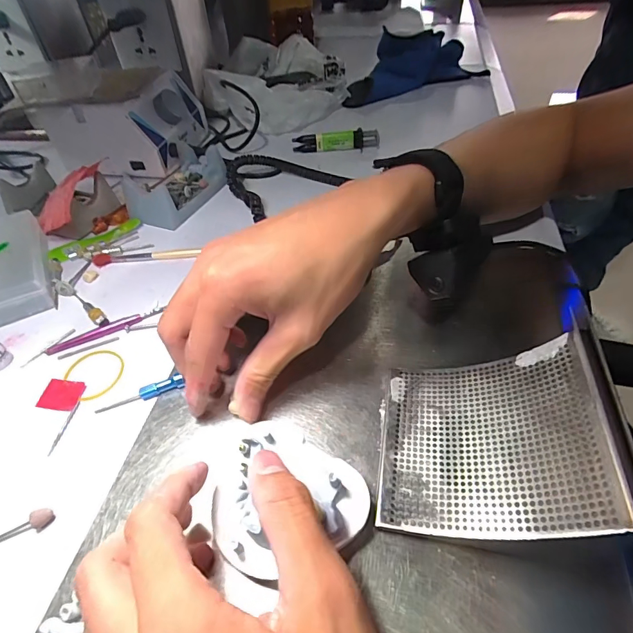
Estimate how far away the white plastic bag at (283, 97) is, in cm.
60.7
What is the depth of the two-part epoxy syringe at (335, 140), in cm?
49.4
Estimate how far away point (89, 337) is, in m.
0.31
